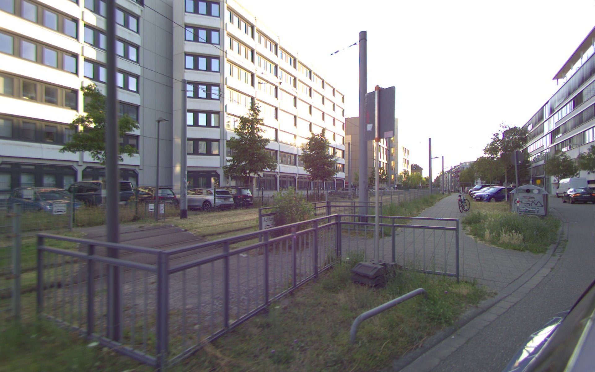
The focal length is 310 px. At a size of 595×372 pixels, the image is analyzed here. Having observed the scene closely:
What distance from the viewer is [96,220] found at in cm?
1267

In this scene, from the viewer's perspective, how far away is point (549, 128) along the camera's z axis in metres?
69.7

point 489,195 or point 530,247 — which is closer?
point 530,247

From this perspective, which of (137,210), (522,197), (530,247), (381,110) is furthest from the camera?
(137,210)

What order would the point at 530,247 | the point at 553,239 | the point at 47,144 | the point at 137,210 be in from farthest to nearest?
the point at 47,144
the point at 137,210
the point at 553,239
the point at 530,247

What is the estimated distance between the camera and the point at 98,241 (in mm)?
8451

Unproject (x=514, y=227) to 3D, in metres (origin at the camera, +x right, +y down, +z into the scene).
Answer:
(6.44, 1.26, 8.96)

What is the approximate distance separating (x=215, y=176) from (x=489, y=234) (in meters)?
30.9

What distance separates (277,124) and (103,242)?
3917cm

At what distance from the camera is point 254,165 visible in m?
24.0

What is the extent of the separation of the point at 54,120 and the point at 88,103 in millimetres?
16493

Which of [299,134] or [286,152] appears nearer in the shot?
[286,152]

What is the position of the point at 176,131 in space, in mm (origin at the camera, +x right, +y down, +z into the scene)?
(-13516, -5615, 35415)

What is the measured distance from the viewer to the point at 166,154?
36.6 metres

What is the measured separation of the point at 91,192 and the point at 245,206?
35.2 ft

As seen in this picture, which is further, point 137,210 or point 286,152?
point 286,152

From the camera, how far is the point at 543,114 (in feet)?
247

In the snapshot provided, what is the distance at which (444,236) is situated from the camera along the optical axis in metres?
8.89

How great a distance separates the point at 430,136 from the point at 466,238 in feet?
86.3

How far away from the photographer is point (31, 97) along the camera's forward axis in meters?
26.3

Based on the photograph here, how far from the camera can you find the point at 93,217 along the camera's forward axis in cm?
1275

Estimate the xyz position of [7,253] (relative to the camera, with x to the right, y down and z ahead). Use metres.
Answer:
(-6.29, 1.50, 6.76)

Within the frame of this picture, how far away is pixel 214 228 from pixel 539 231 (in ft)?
32.0
